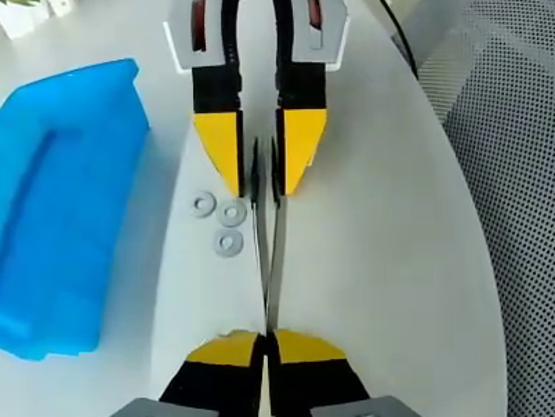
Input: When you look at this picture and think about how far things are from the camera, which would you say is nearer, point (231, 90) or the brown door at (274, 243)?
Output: not in this picture
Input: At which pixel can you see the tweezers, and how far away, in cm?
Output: (258, 238), 14.8 cm
